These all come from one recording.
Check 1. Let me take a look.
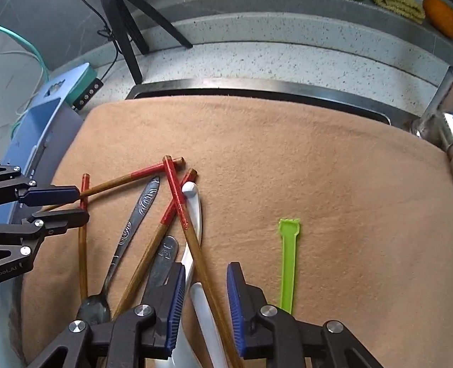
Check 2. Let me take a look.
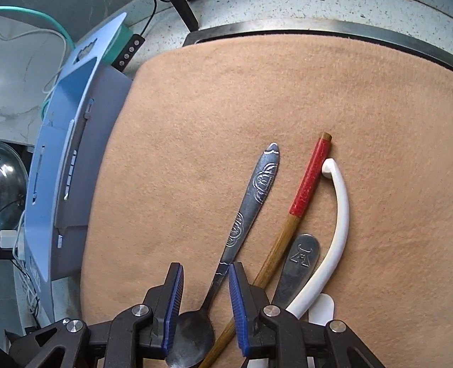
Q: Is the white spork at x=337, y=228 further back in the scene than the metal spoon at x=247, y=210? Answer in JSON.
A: {"estimate": false}
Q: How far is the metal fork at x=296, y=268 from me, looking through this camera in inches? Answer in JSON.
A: {"estimate_in": 4.2}
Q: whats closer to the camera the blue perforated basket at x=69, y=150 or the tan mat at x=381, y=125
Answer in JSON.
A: {"estimate": "tan mat"}
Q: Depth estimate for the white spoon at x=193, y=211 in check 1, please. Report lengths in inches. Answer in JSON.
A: {"estimate_in": 6.0}
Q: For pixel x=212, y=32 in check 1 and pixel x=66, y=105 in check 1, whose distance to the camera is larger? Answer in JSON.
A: {"estimate": "pixel x=212, y=32 in check 1"}
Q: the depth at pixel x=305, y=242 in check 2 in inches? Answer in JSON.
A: {"estimate_in": 4.2}
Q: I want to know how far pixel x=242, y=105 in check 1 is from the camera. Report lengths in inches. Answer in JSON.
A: {"estimate_in": 7.1}
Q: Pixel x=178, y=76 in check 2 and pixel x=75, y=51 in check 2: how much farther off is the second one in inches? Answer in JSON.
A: {"estimate_in": 2.7}
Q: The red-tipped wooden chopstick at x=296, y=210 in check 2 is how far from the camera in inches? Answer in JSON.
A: {"estimate_in": 4.2}
